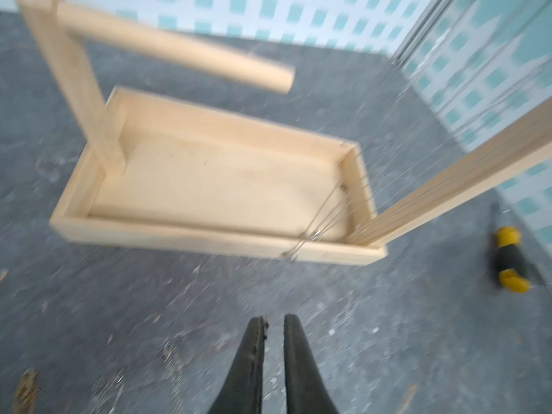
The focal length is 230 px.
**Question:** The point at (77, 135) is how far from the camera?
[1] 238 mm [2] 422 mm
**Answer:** 1

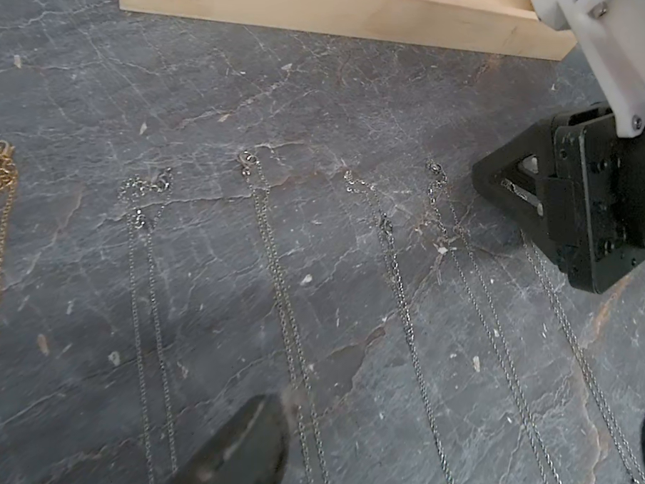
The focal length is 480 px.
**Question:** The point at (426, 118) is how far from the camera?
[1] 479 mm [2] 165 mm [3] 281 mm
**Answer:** 3

